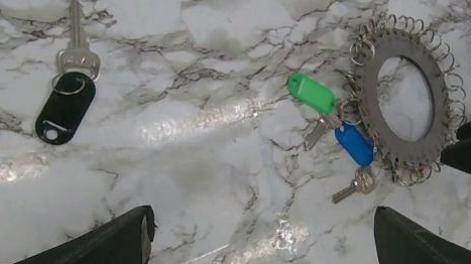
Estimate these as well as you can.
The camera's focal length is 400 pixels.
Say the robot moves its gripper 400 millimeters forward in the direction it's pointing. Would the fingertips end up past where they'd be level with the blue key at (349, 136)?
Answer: Yes.
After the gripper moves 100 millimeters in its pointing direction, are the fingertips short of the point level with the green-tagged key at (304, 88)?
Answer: Yes.
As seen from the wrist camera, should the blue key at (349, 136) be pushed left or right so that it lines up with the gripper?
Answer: Left.
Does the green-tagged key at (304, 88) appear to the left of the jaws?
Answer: No.
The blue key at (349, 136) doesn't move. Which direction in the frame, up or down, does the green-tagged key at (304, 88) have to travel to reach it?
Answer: Down.
